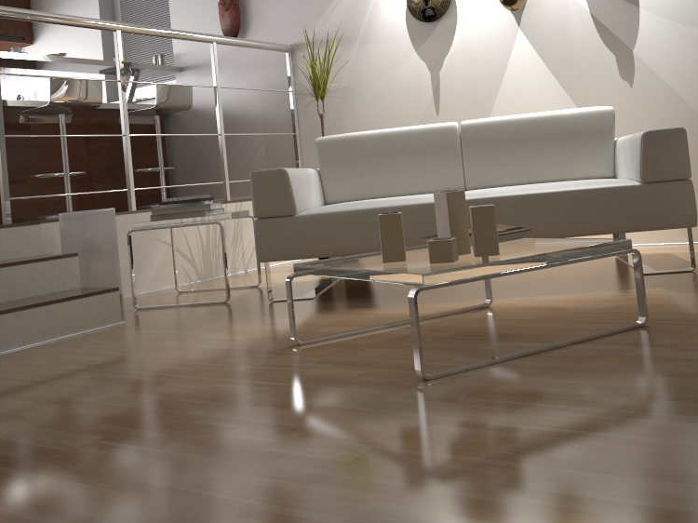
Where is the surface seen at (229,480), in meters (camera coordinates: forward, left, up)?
(1.44, 0.20, -0.37)

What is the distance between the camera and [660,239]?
4.38m

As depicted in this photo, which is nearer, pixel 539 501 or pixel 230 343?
pixel 539 501

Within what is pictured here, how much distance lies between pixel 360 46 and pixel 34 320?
2994 millimetres

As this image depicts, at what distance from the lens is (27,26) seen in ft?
23.5

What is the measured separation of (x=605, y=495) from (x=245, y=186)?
4964 mm

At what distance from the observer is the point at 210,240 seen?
193 inches

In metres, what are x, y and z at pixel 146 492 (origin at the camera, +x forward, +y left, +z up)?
(1.42, 0.34, -0.38)

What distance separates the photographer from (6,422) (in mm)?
1986

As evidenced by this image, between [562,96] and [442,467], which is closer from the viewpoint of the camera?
[442,467]

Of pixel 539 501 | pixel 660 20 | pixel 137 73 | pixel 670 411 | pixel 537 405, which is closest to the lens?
pixel 539 501

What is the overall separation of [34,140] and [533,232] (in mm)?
3575

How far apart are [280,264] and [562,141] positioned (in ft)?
7.29

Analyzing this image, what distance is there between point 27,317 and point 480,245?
177 centimetres

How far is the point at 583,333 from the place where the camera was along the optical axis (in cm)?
235

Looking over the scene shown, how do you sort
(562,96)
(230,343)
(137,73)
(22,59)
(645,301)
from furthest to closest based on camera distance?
(137,73)
(22,59)
(562,96)
(230,343)
(645,301)

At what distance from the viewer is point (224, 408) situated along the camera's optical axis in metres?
1.92

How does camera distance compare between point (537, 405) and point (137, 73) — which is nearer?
point (537, 405)

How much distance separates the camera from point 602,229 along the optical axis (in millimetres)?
3227

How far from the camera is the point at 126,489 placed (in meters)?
1.45

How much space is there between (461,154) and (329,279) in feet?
3.07

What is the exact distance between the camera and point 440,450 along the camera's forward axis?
1.49 metres

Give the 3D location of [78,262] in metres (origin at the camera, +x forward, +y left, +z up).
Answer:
(3.53, 1.17, 0.00)
